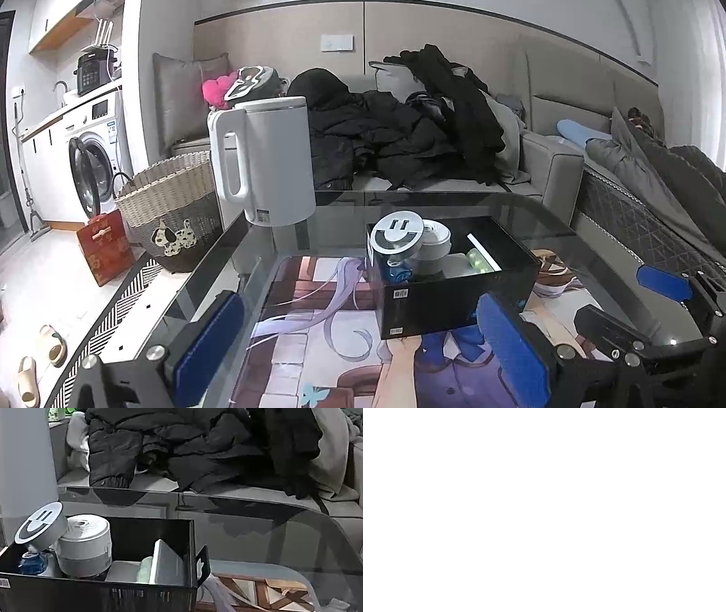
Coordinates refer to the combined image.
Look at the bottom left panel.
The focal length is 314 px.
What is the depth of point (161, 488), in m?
0.86
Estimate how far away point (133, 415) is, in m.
1.02
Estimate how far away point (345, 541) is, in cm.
42.9
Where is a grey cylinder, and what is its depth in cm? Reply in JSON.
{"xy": [84, 548], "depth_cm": 28.4}
